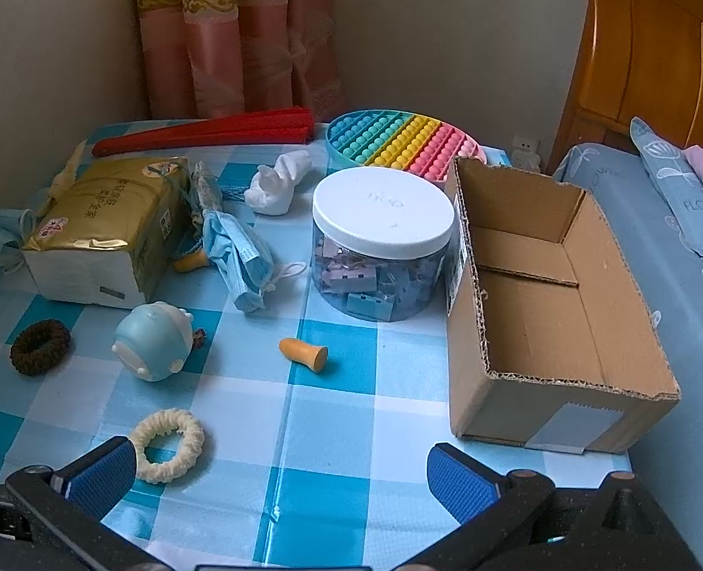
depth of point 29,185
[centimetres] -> Depth: 41.7 cm.
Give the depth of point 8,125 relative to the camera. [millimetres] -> The depth is 360 mm.
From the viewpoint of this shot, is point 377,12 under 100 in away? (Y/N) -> Y
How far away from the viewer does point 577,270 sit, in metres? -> Roughly 0.376 m from the viewpoint.
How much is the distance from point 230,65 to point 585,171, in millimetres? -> Best guess: 817 mm.
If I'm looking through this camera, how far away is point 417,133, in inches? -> It's 22.0 in away.
